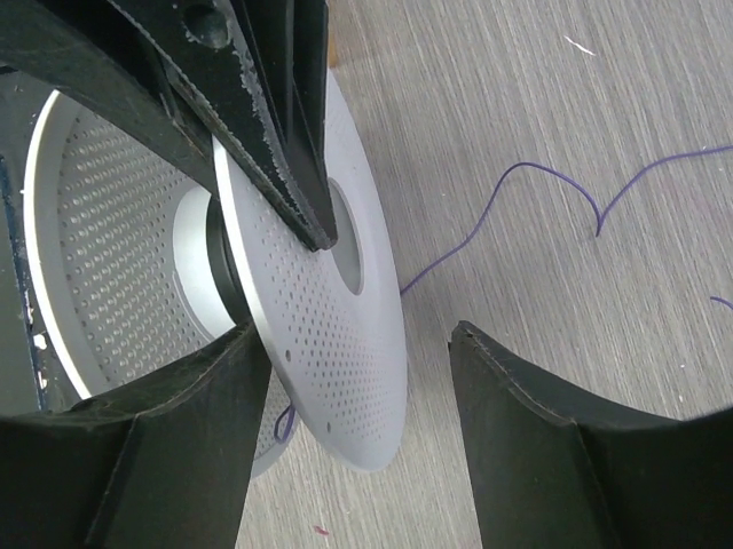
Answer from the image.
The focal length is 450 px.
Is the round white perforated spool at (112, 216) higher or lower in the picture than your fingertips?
higher
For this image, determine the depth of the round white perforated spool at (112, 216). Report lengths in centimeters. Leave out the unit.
15.2
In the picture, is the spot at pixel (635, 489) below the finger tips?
yes
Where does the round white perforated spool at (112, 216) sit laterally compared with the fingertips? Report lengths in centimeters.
8.5 to the left
